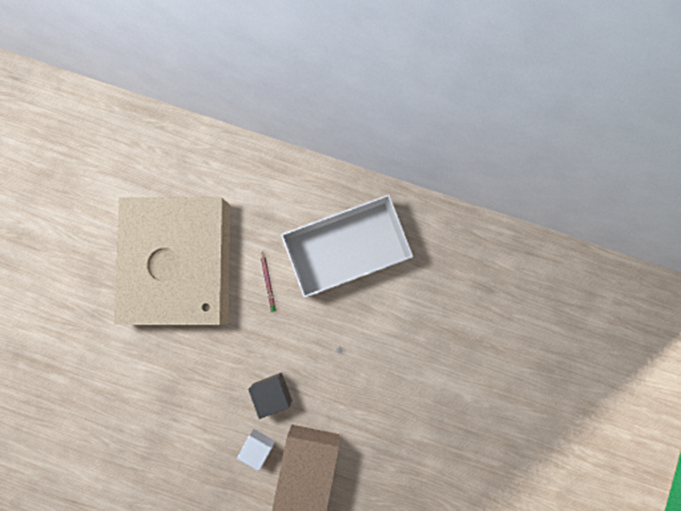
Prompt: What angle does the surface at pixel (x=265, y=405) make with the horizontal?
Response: 0 degrees

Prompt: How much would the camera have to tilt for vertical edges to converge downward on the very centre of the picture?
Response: 5 degrees

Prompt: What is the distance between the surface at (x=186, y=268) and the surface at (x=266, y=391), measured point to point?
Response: 23 cm

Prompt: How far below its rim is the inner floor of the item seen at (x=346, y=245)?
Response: 6 cm

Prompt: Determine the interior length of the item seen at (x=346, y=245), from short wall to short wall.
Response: 18 cm

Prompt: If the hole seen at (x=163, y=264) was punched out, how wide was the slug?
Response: 5 cm

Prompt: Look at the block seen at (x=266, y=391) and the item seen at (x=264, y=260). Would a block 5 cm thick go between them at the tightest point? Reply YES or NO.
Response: YES

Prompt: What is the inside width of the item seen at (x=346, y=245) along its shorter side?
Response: 10 cm

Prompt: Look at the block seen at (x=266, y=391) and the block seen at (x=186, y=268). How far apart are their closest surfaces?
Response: 11 cm

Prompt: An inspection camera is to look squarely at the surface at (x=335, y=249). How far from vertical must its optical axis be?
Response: 0 degrees

